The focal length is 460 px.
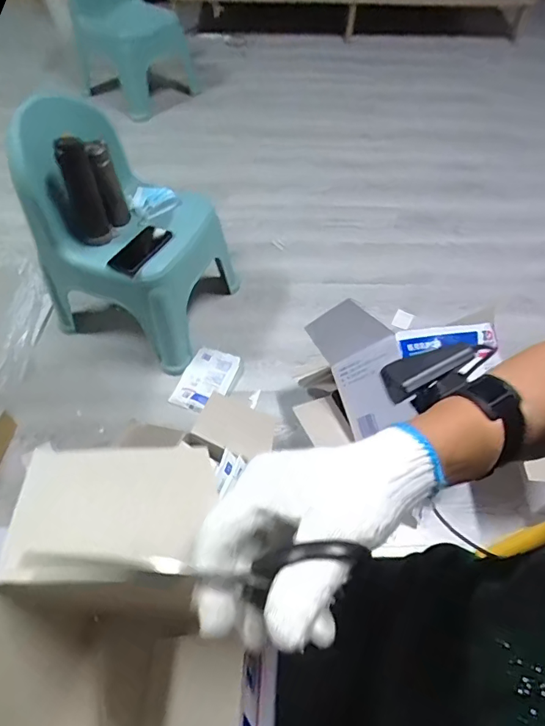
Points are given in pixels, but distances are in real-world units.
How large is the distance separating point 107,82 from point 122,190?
1126 mm

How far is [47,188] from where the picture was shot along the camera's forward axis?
1.009 m

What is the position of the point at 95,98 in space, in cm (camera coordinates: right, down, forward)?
(-79.2, -118.6, 206.2)

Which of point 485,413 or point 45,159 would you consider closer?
point 485,413

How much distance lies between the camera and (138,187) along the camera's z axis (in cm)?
121.6

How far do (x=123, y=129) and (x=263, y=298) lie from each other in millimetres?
1218

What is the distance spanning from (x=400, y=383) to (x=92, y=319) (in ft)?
3.850

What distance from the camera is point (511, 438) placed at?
1.047 ft

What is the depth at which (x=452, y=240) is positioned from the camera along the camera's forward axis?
164.7 centimetres

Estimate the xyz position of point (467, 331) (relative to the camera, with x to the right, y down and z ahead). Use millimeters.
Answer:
(387, -62, 914)

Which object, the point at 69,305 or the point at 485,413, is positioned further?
the point at 69,305

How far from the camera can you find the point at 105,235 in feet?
3.673

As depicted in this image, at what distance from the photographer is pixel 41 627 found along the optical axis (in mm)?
413

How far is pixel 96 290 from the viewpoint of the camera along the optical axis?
1.125 metres

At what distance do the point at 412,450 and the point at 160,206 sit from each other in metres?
1.088

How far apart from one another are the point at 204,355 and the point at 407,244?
87.1cm

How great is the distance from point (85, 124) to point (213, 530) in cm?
103.9

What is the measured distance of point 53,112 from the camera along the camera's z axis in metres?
0.927

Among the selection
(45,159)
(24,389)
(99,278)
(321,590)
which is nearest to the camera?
(321,590)

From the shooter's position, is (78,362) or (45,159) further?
(78,362)

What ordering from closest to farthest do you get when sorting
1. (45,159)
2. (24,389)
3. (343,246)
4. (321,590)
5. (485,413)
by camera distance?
(321,590), (485,413), (45,159), (24,389), (343,246)

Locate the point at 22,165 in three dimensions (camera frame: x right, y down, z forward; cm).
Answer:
(-52.6, -41.7, 97.4)

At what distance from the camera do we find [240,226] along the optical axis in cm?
164.8
